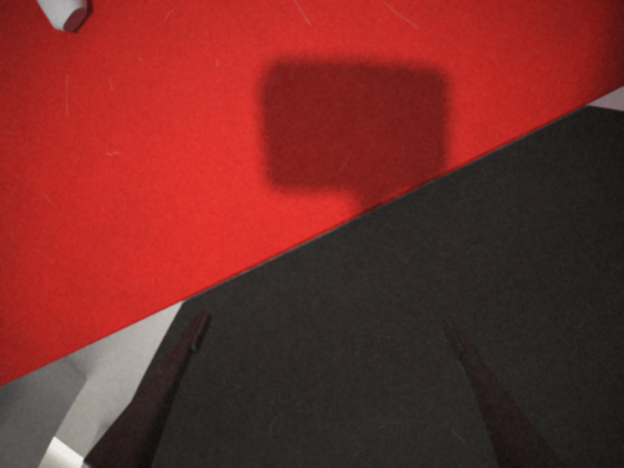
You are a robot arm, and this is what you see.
[request] Is the camera more than 0.06 metres away from the point at (425, 176)?
[reply] yes
[request] Is the camera more than 0.3 metres away from the point at (573, 144)?
[reply] yes
[request] Is the camera more than 0.036 metres away from the point at (478, 55)?
[reply] yes
[request] Is the camera more than 0.1 metres away from the point at (588, 344)?
[reply] yes
[request] Is the camera more than 0.4 metres away from the point at (443, 214)?
[reply] yes
[request] Is the camera more than 0.14 metres away from the point at (463, 454)?
[reply] yes
[request] depth of the point at (33, 372)
[reply] around 1.091 metres
